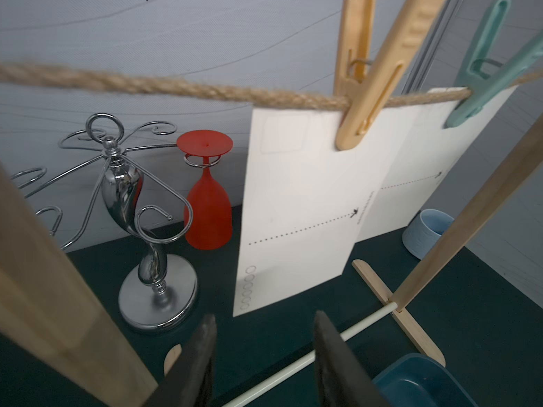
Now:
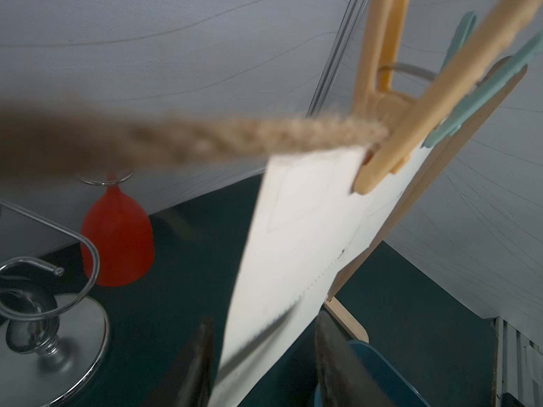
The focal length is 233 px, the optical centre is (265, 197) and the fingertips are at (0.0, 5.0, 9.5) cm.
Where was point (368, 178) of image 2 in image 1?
[342, 137]
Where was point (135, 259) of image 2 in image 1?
[217, 230]
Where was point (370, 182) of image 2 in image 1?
[343, 140]
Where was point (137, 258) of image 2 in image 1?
[218, 230]
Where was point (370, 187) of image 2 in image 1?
[345, 144]
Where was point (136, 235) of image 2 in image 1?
[219, 213]
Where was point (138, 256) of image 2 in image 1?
[219, 228]
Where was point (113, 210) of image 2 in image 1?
[206, 189]
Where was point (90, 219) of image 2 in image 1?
[191, 195]
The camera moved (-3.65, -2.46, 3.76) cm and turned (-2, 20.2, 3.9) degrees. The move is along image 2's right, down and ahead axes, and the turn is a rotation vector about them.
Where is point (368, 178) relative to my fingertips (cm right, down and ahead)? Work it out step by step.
Same point in image 1: (342, 137)
Lens distortion: small
Without the rotation = (342, 137) rotated by (2, -20.2, -3.9) degrees = (253, 129)
Parallax in x = 253 - 368 = -115 px
Pixels from centre = 253 - 265 = -12 px
Depth = (focal length * move right - pixels from centre * move ahead) / parallax = (233 * (-3.65) - (-12) * 3.76) / (-115) = (-850.45 - (-45.12)) / (-115) = -805.33 / (-115) = 7.0 cm
Right of the camera = (x - centre x) * depth / focal length = (368 - 265) * 7.0 / 233 = 3.1 cm
Down from the camera = (y - centre y) * depth / focal length = (178 - 197) * 7.0 / 233 = -0.6 cm
Offset = (right, down, depth) - fingertips = (3.1, -0.6, 7.0) - (0.0, 5.0, 9.5) = (3.1, -5.6, -2.5) cm
Is that point where the fingertips would close? no
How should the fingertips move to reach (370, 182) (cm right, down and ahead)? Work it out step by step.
Same point in image 1: (343, 140)
Lens distortion: small
Without the rotation = (343, 140) rotated by (2, -20.2, -3.9) degrees = (254, 132)
Parallax in x = 254 - 370 = -116 px
Pixels from centre = 254 - 265 = -11 px
Depth = (focal length * move right - pixels from centre * move ahead) / parallax = (233 * (-3.65) - (-11) * 3.76) / (-116) = (-850.45 - (-41.36)) / (-116) = -809.09 / (-116) = 7.0 cm
Right of the camera = (x - centre x) * depth / focal length = (370 - 265) * 7.0 / 233 = 3.2 cm
Down from the camera = (y - centre y) * depth / focal length = (182 - 197) * 7.0 / 233 = -0.5 cm
Offset = (right, down, depth) - fingertips = (3.2, -0.5, 7.0) - (0.0, 5.0, 9.5) = (3.2, -5.5, -2.5) cm
Is that point where the fingertips would close? no
